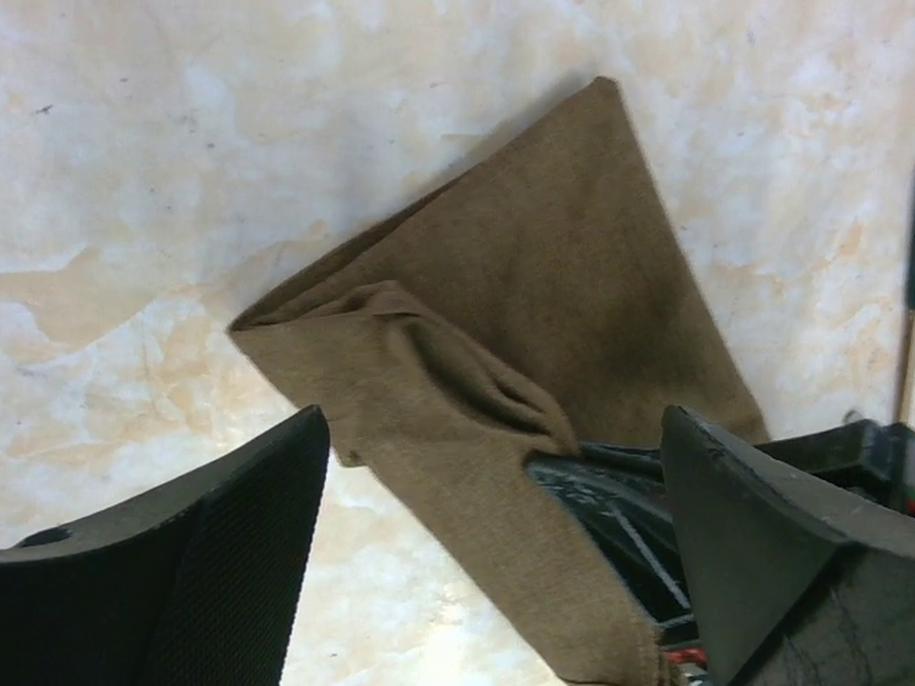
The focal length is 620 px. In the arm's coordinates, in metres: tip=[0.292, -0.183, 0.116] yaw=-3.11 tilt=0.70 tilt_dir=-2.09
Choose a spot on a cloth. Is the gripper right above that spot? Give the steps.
Cloth: at (495, 335)
Going straight down, the gripper lands at: (403, 339)
Offset right in the image ≈ 0.045 m
Offset up in the image ≈ -0.008 m
Image right, in the arm's axes = (cos(yaw), sin(yaw)) = (cos(-3.11), sin(-3.11)) = (-1.000, -0.032)
Image up, in the arm's axes = (-sin(yaw), cos(yaw)) = (0.032, -1.000)
Move = offset right * image right + offset up * image up = 0.045 * (-1.000, -0.032) + (-0.008) * (0.032, -1.000) = (-0.045, 0.007) m
New position = tip + move = (0.292, -0.183) + (-0.045, 0.007) = (0.247, -0.176) m
Distance to move = sqrt((-0.045)^2 + 0.007^2) = 0.046 m
Lined up (within 0.02 m)? 0.046 >= 0.02, so no
